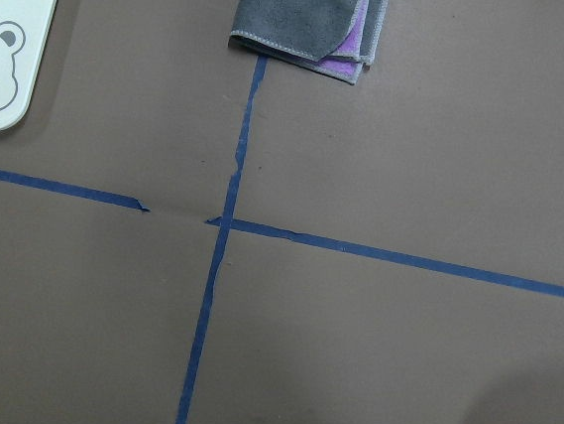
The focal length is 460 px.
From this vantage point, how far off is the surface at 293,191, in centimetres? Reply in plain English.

The estimated depth of the surface at 293,191 from the camera is 43.8 cm.

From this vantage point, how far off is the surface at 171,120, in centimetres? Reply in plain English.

The estimated depth of the surface at 171,120 from the camera is 44.1 cm.

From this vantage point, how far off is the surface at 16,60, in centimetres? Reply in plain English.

The estimated depth of the surface at 16,60 from the camera is 44.0 cm.

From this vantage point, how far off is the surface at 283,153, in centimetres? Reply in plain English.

The estimated depth of the surface at 283,153 from the camera is 44.0 cm.

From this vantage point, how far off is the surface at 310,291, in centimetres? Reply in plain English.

The estimated depth of the surface at 310,291 from the camera is 43.3 cm.

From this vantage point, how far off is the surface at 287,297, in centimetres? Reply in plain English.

The estimated depth of the surface at 287,297 from the camera is 43.2 cm.

